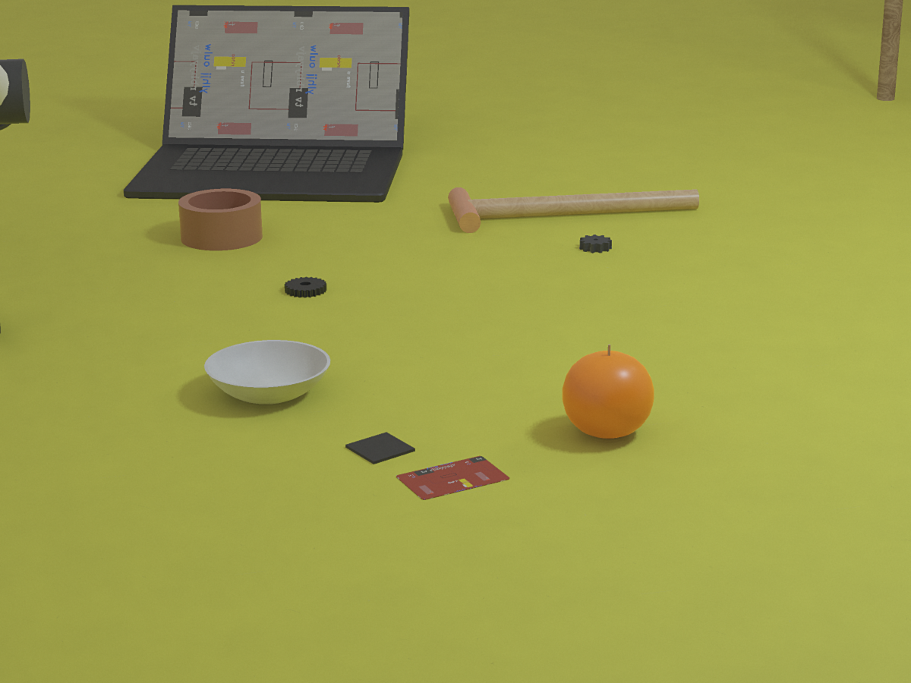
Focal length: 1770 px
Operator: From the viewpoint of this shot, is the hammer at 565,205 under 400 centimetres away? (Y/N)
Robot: Y.
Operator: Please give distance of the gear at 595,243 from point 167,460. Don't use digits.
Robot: Seventy-one centimetres.
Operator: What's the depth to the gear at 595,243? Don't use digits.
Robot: Two hundred eleven centimetres.
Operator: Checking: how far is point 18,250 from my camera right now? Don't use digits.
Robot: Two hundred fourteen centimetres.
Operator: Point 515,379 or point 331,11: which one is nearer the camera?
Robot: Point 515,379.
